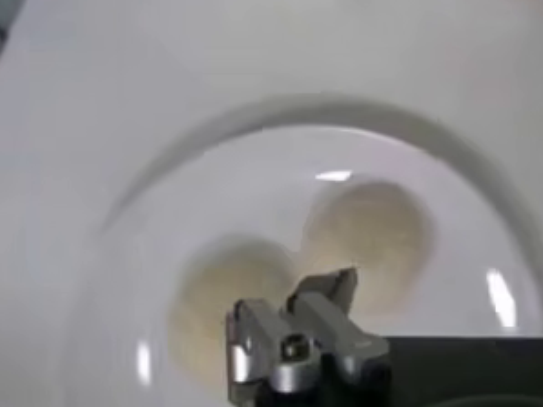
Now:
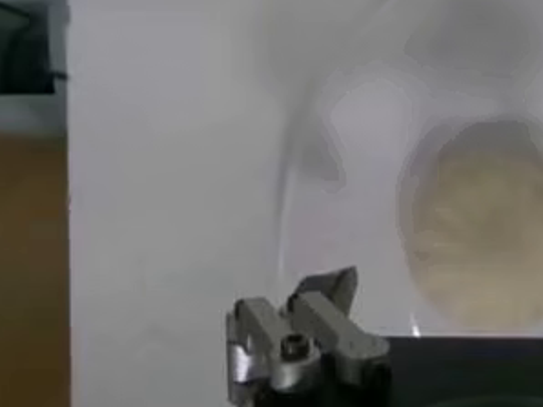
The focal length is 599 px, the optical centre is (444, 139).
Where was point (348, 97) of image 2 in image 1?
[191, 176]
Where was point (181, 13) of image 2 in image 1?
[93, 71]
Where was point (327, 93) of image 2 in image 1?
[176, 168]
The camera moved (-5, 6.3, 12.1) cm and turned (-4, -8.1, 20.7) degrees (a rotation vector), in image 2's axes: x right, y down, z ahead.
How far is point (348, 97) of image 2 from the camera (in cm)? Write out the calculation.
Match in image 1: (191, 176)
Lens distortion: small
With the camera's turn undone = (191, 176) rotated by (4, 8.1, -20.7) degrees = (306, 202)
Disparity in y = 202 - 97 = 105 px
Pixels from centre = 202 - 139 = 63 px
Depth = (focal length * move down - pixels from centre * move ahead) / disparity = (599 * 6.3 - 63 * 12.1) / 105 = (3773.7 - 762.3) / 105 = 3011.4 / 105 = 28.7 cm
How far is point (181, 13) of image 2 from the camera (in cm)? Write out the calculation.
Match in image 1: (93, 71)
Lens distortion: small
With the camera's turn undone = (93, 71) rotated by (4, 8.1, -20.7) degrees = (188, 141)
Disparity in y = 141 - 13 = 128 px
Pixels from centre = 141 - 139 = 2 px
Depth = (focal length * move down - pixels from centre * move ahead) / disparity = (599 * 6.3 - 2 * 12.1) / 128 = (3773.7 - 24.2) / 128 = 3749.5 / 128 = 29.3 cm
